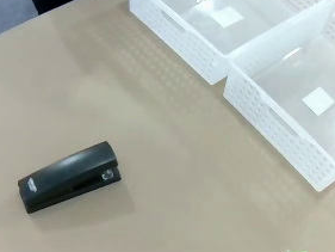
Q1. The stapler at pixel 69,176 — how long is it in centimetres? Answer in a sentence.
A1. The longest measurement of the stapler at pixel 69,176 is around 11.4 cm.

